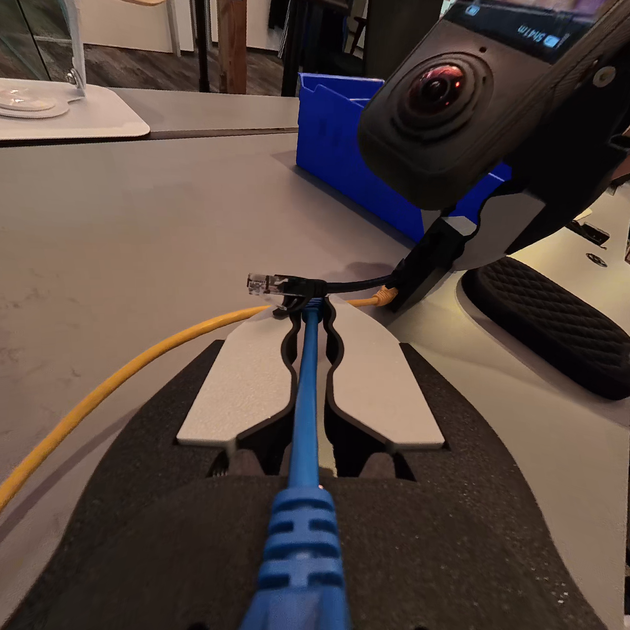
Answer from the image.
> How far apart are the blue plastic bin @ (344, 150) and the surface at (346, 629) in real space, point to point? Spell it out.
thirty-nine centimetres
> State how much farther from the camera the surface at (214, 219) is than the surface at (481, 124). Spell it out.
twenty centimetres
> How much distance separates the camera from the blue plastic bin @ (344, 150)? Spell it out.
thirty-three centimetres
